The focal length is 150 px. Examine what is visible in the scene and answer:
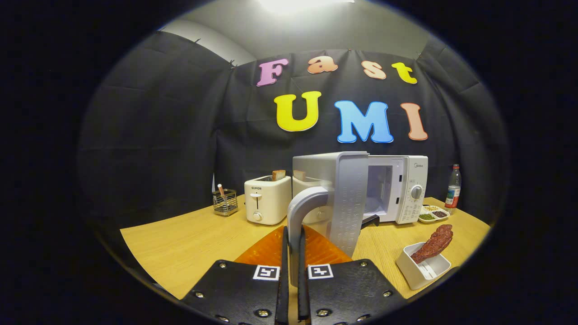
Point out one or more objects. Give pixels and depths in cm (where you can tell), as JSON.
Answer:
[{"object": "white microwave", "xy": [401, 190], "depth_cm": 35.1}, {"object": "wooden table", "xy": [180, 243]}, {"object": "bottle", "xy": [453, 190]}, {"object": "wire holder", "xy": [225, 201]}, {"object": "white rectangular dish", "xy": [421, 268]}, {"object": "white toaster", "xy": [268, 198], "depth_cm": 45.3}]

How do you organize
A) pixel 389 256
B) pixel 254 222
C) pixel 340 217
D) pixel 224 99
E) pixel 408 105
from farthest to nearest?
pixel 224 99, pixel 408 105, pixel 254 222, pixel 389 256, pixel 340 217

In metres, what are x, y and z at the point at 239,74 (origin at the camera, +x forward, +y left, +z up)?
(1.000, 0.489, 0.959)

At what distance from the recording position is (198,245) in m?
0.28

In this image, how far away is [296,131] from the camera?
2.880 ft

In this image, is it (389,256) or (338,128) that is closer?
(389,256)

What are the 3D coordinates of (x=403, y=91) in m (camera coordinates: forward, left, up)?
(0.684, -0.760, 0.614)

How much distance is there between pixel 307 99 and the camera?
86.1cm

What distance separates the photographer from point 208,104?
861 millimetres

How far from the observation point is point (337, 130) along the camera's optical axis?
31.96 inches

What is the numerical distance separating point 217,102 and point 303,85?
66.1cm

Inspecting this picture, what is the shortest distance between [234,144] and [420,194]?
1.07 meters

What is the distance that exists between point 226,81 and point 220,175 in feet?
3.00

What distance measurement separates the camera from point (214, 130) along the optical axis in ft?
3.07

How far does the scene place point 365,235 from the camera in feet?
1.13

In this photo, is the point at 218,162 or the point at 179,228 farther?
the point at 218,162

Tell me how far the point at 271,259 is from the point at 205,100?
1170 mm

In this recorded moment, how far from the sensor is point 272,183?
0.46 meters
